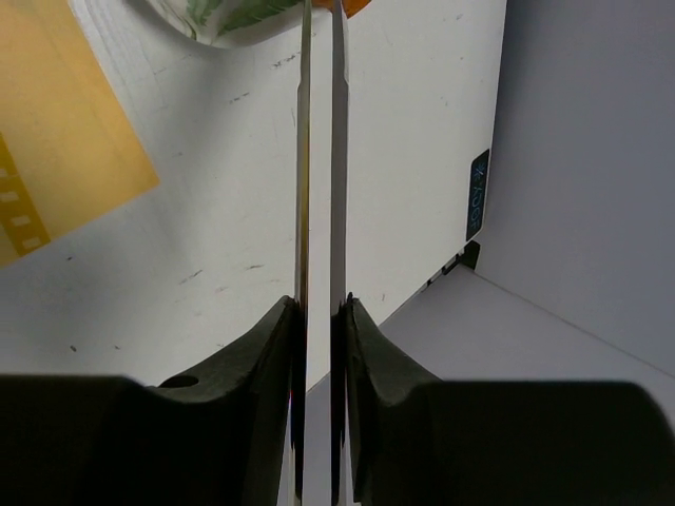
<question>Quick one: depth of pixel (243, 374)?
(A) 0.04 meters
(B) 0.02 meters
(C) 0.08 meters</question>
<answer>C</answer>
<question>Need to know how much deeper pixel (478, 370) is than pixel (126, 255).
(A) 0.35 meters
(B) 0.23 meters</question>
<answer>B</answer>
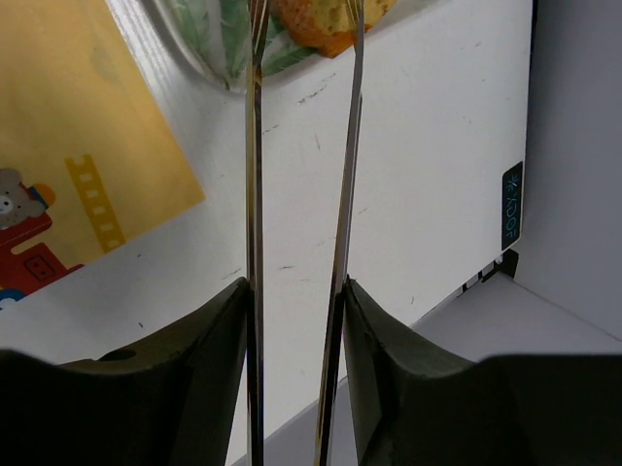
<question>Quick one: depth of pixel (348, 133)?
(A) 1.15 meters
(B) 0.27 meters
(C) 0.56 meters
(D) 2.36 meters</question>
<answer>B</answer>
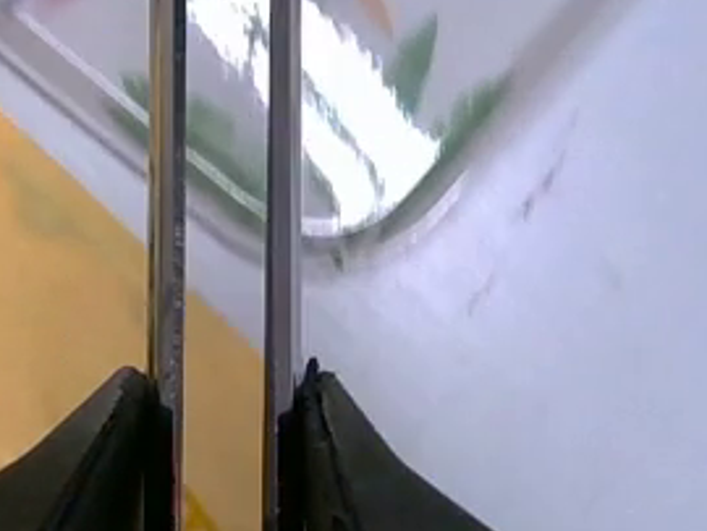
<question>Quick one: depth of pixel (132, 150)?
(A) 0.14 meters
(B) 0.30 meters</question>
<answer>B</answer>
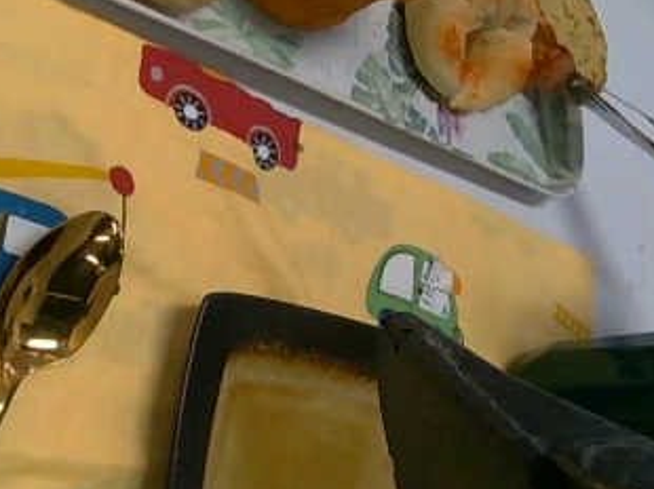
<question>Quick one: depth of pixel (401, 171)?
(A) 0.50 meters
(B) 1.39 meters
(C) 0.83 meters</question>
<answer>A</answer>
